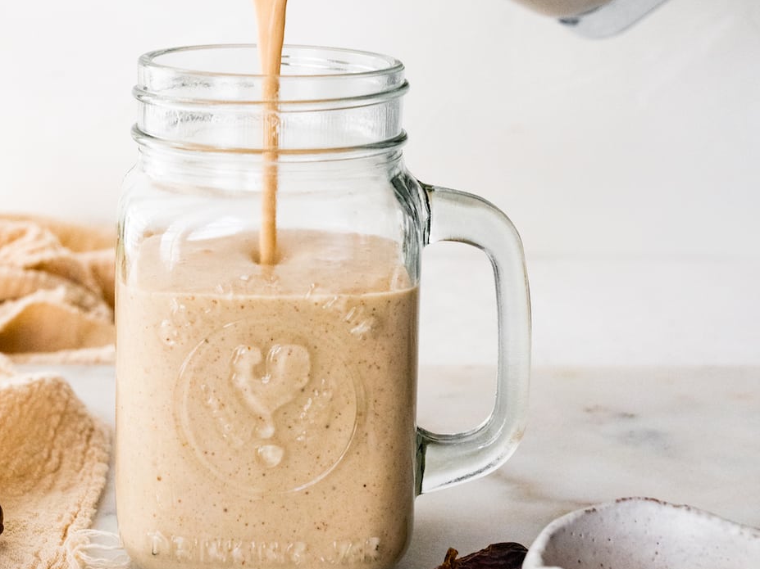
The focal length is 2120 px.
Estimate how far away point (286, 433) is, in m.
0.49
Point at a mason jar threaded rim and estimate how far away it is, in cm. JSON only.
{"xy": [245, 100], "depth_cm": 50.1}
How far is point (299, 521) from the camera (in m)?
0.49
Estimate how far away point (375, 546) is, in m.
0.51
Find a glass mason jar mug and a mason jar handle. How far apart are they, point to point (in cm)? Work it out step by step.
Glass mason jar mug: at (288, 333), depth: about 49.3 cm
Mason jar handle: at (508, 345), depth: about 53.3 cm
Offset across the image: about 5.6 cm
Depth offset = 53.3 - 49.3 = 4.0 cm
Total distance = sqrt(offset across the image^2 + depth offset^2) = sqrt(5.6^2 + 4.0^2) = 6.9 cm
